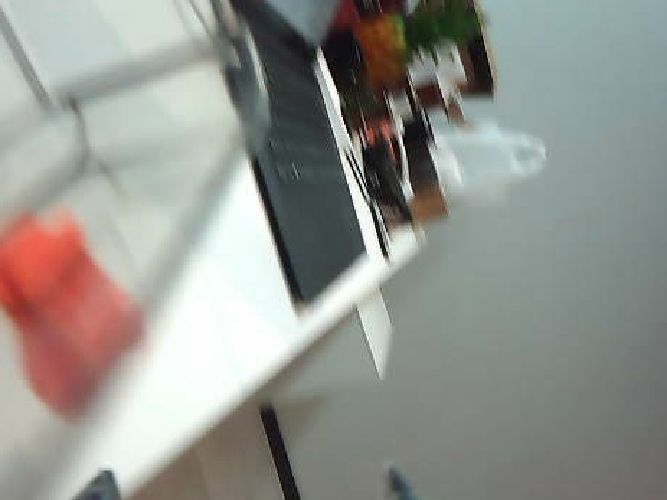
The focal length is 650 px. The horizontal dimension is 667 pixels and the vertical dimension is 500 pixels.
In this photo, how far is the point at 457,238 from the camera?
63.52 inches

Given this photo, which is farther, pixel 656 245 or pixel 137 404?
pixel 656 245

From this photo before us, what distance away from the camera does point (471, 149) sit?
1305 millimetres

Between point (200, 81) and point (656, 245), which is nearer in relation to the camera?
point (200, 81)

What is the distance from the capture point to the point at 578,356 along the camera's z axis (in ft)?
5.37

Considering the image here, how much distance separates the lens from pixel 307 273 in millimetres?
449

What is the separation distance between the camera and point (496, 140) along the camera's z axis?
4.295 feet

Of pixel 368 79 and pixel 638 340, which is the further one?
pixel 638 340

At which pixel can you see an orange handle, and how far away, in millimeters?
(43, 301), 187 millimeters

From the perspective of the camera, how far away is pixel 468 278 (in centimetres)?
163.0

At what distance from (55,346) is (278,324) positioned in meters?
0.20

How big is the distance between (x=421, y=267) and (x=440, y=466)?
1.775 feet

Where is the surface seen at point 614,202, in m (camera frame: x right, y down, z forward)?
(0.658, -0.112, 1.557)

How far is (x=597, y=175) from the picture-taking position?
5.079 ft

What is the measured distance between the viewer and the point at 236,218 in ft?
1.18

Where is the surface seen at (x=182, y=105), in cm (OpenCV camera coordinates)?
(-7.7, -7.3, 33.0)

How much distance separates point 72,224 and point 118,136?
5.9cm

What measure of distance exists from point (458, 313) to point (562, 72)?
619 mm
